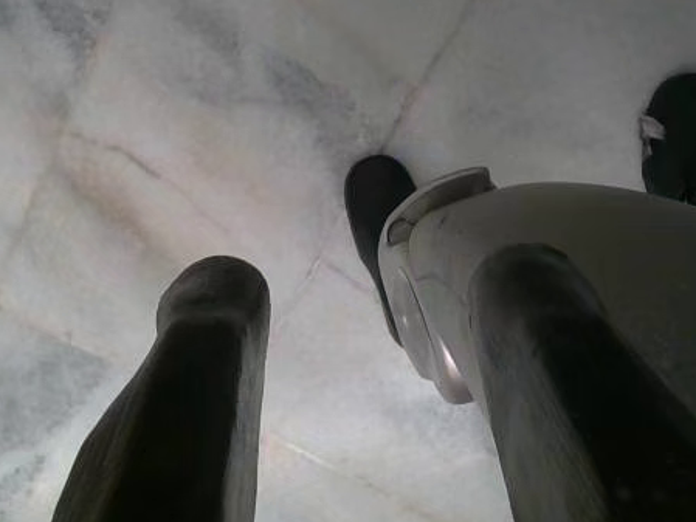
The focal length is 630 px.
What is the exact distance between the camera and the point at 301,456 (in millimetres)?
629

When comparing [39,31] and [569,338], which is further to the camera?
[39,31]

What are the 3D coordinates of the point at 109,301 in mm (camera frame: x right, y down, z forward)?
(-228, 38, 593)

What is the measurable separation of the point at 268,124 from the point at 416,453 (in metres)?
0.348

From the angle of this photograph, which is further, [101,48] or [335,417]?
[335,417]

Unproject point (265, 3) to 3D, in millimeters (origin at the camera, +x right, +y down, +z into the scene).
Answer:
(-71, -222, 536)

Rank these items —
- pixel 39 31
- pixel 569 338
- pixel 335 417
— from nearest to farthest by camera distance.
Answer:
pixel 569 338
pixel 39 31
pixel 335 417

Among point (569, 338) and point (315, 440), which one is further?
point (315, 440)

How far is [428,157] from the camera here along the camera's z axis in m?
0.568

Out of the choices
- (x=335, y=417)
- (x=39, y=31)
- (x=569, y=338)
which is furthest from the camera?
(x=335, y=417)

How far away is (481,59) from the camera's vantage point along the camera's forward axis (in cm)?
55.1

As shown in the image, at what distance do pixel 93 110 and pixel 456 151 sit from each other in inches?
12.87

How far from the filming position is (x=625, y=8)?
54.4 cm

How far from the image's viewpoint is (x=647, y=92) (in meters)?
0.561

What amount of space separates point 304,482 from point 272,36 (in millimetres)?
428

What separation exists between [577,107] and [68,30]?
17.79 inches

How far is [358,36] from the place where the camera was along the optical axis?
544 millimetres

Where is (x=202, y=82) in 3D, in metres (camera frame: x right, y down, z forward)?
(-0.129, -0.158, 0.550)

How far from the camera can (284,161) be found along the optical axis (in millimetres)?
567

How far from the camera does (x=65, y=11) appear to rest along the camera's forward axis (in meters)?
0.533

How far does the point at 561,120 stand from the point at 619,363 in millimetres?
536

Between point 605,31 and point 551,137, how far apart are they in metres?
0.099

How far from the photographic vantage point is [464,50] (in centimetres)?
54.9
